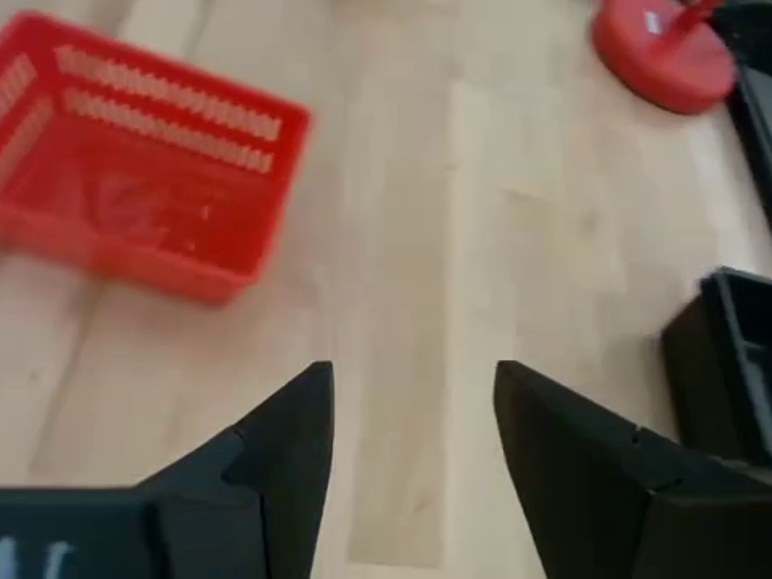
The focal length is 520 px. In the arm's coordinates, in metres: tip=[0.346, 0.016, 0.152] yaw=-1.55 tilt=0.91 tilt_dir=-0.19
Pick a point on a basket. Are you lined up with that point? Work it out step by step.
Basket: at (103, 153)
Spot straight below the gripper: (300, 497)
Error right in the picture ≈ -0.124 m
Error up in the picture ≈ 0.178 m
Picture right, in the arm's axes = (cos(yaw), sin(yaw)) = (cos(-1.55), sin(-1.55)) = (0.021, -1.000)
Picture up, in the arm's axes = (-sin(yaw), cos(yaw)) = (1.000, 0.021)
Move = error right × picture right + error up × picture up = -0.124 × (0.021, -1.000) + 0.178 × (1.000, 0.021) = (0.175, 0.128) m
Target = tip + move = (0.346, 0.016) + (0.175, 0.128) = (0.521, 0.144) m
Length of the move = √(0.175² + 0.128²) = 0.217 m
Lined up (within 0.02 m)? 0.217 ≥ 0.02, so no
